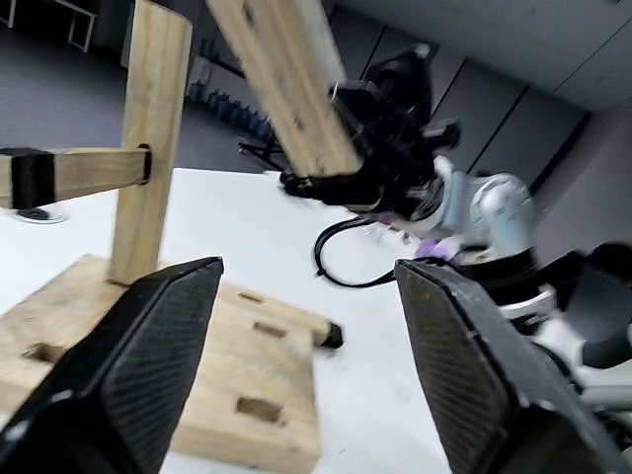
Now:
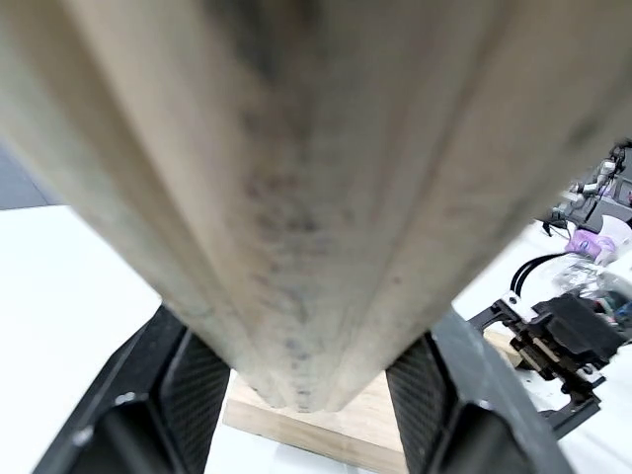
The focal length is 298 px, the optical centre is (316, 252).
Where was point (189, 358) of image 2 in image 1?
on the gripper
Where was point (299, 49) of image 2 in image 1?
out of view
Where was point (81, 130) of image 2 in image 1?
out of view
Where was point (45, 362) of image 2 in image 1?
out of view
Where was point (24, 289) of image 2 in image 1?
out of view
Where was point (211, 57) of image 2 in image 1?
out of view
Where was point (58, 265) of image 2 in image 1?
out of view
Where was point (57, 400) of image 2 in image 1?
out of view
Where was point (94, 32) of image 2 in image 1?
out of view
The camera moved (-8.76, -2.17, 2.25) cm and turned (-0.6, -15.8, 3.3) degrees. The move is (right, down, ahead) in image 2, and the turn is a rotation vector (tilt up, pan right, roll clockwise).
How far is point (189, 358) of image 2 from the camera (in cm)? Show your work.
Match in image 1: it moves with the camera, so can't triangulate
Depth ~ 6.1 cm
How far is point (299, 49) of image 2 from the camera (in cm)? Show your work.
Match in image 1: out of view, so can't triangulate
Depth ~ 2.5 cm
